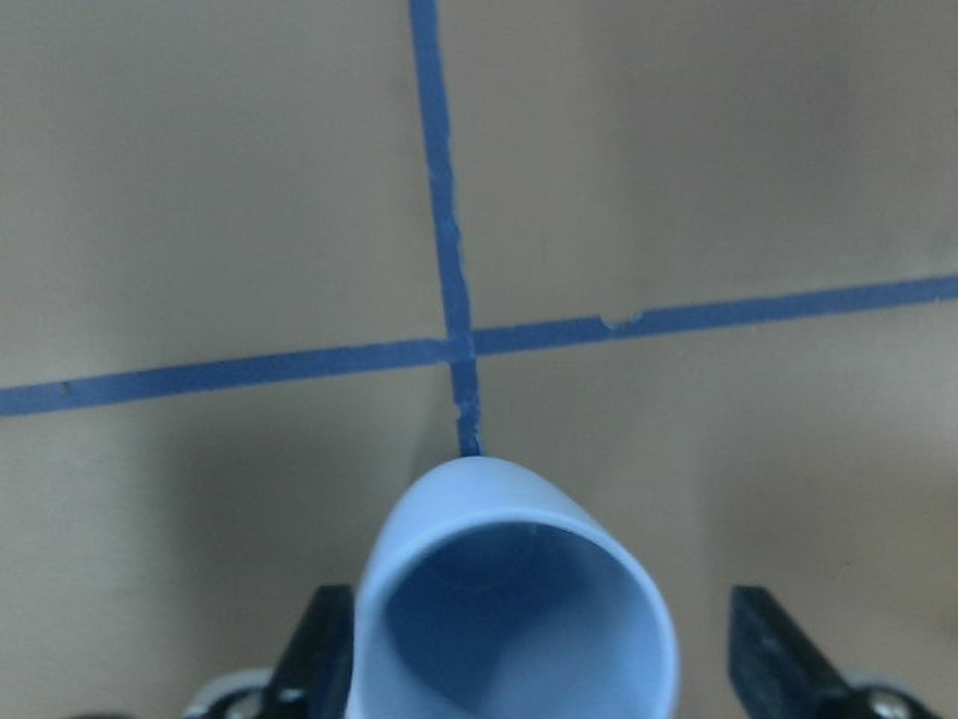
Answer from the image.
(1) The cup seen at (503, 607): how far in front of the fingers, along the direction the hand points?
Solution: 9.1 centimetres
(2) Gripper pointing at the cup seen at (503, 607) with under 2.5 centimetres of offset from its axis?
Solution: No
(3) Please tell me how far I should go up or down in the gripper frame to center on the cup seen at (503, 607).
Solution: 4.3 centimetres down
